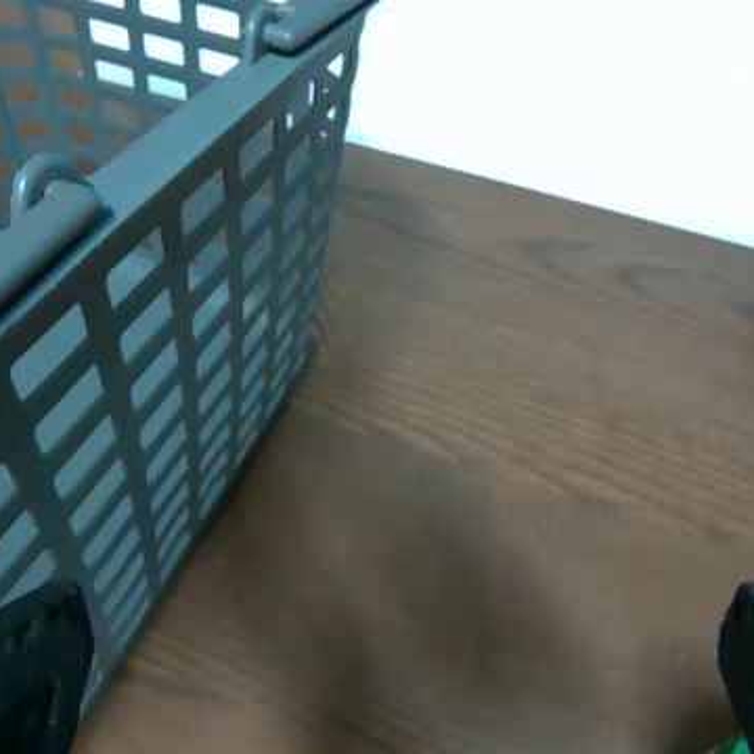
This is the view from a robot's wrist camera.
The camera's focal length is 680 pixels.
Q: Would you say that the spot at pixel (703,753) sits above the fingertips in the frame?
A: no
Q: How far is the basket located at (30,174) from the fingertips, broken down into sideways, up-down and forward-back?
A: 71 millimetres to the left, 50 millimetres up, 64 millimetres forward
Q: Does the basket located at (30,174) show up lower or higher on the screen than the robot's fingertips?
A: higher
